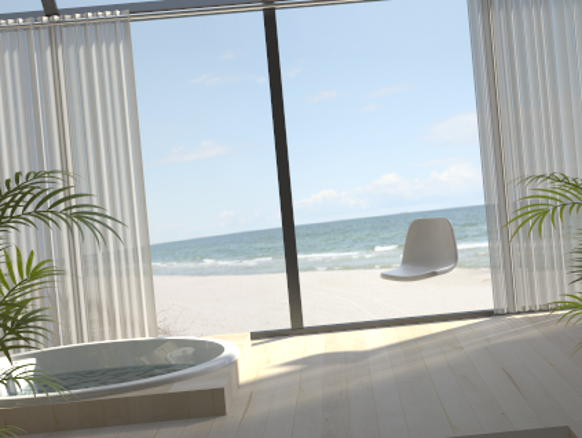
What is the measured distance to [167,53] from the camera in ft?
57.9

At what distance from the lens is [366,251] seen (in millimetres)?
17959

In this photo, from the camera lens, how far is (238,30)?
1776 cm

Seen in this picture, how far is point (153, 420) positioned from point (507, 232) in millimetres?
2872

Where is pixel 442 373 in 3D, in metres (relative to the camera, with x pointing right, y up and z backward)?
(0.74, -0.76, -5.96)

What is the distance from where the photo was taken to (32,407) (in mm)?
5559

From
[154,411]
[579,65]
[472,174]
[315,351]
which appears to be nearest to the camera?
[154,411]

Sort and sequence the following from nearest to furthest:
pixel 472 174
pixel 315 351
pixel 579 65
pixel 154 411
pixel 154 411, pixel 315 351, pixel 579 65, pixel 472 174

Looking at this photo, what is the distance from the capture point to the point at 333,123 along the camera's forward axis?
704 inches

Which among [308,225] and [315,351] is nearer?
[315,351]

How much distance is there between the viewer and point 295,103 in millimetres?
17858

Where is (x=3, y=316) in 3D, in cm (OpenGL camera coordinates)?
(-87, -29, -381)

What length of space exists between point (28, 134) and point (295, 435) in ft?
10.9

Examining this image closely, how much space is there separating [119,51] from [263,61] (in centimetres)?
1039

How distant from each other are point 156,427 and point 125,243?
2.31 m

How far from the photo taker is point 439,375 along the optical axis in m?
5.93

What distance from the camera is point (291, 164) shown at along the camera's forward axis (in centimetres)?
1790

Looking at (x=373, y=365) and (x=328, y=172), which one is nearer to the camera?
(x=373, y=365)

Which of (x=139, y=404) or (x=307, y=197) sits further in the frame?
(x=307, y=197)

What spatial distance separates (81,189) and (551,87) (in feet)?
9.74

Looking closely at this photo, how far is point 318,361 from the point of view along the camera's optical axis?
21.9ft

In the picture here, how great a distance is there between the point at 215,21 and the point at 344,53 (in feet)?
6.35

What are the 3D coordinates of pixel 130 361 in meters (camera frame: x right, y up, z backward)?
(-0.91, -0.80, -7.06)
